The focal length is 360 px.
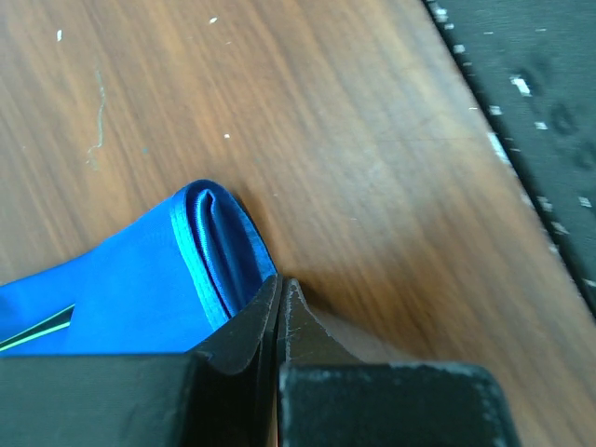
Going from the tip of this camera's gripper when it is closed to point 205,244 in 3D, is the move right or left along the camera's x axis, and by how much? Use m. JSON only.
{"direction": "left", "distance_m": 0.030}

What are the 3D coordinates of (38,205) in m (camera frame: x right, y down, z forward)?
(-0.174, -0.014, 0.235)

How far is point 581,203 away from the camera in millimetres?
102

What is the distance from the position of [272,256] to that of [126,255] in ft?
0.239

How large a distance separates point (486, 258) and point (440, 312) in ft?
0.080

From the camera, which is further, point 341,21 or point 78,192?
point 78,192

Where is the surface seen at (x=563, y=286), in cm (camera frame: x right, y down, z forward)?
(7.8, 1.8, 10.8)

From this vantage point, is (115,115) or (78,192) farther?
(78,192)

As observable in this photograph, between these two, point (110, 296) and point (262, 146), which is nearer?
point (262, 146)

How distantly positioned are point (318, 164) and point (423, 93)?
0.145 feet

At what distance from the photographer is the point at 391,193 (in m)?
0.128

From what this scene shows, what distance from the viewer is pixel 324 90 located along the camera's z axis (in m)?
0.135

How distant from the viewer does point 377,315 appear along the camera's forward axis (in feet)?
0.447

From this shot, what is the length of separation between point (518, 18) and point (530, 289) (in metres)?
0.080

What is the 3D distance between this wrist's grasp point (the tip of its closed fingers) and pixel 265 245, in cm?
2.0

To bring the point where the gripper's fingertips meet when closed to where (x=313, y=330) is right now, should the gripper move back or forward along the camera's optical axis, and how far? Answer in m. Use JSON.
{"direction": "back", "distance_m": 0.058}

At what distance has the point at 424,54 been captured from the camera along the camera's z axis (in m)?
0.118

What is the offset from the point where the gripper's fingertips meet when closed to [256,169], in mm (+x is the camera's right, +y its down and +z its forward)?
(-12, -49, 5)

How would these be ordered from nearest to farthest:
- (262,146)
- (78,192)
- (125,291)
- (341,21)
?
1. (341,21)
2. (262,146)
3. (125,291)
4. (78,192)

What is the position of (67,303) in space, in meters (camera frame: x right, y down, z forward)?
(-0.137, 0.044, 0.207)

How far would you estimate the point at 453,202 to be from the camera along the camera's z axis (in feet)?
0.391

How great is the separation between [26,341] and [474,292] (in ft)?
0.869

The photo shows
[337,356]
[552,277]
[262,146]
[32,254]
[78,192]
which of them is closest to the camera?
[337,356]

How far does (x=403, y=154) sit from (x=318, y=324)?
0.217 ft

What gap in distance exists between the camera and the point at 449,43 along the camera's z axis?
11.3 cm

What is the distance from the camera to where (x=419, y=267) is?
127 millimetres

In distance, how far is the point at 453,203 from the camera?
11.9cm
